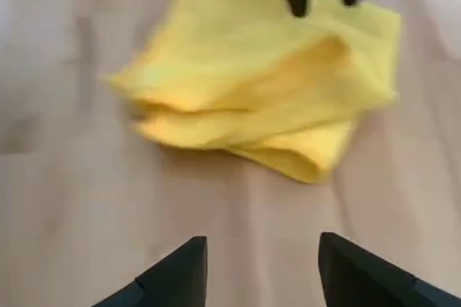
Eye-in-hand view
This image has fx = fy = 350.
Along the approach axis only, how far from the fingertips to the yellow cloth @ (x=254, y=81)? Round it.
Projected onto the approach axis, the distance from the fingertips to the yellow cloth @ (x=254, y=81) comes to 12 centimeters.
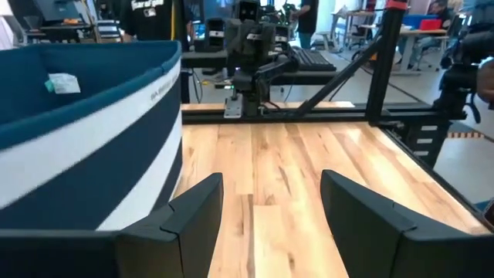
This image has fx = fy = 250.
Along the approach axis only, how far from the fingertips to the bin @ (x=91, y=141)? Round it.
Projected onto the approach axis, the distance from the fingertips to the bin @ (x=91, y=141) comes to 6 centimeters.
